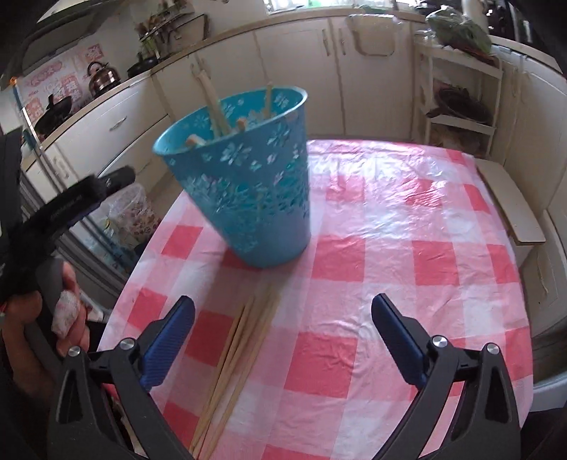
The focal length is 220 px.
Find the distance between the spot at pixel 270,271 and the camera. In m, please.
0.237 m
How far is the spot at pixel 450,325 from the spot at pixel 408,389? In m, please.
0.073 m
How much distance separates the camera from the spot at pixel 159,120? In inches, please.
44.2 in
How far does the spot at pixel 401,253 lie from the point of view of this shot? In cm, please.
21.3 cm
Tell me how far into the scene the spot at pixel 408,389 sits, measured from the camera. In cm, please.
12.7 cm
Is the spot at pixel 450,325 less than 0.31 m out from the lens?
Yep
